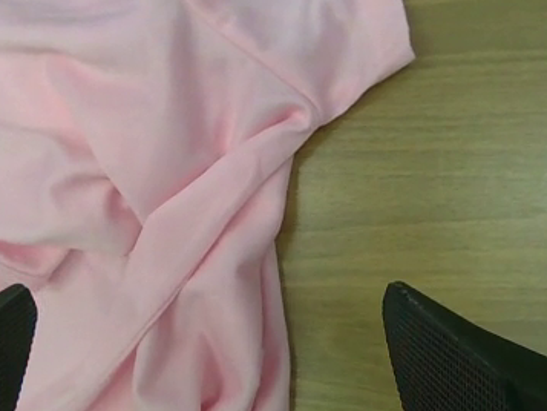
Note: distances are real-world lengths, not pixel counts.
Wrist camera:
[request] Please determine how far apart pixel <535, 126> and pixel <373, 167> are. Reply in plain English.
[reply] The real-world distance between pixel <535, 126> and pixel <373, 167> is approximately 68 millimetres.
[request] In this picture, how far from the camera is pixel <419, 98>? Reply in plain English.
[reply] Relative to the camera, pixel <419, 98> sits at a depth of 271 millimetres.
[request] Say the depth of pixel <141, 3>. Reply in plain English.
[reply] From the lens, pixel <141, 3> is about 263 millimetres away.
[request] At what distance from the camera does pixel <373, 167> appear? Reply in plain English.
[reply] The photo places pixel <373, 167> at a depth of 274 millimetres.
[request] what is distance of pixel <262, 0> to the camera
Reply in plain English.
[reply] The camera sees pixel <262, 0> at a depth of 284 millimetres.
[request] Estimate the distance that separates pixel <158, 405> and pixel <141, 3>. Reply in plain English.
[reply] The straight-line distance between pixel <158, 405> and pixel <141, 3> is 176 millimetres.
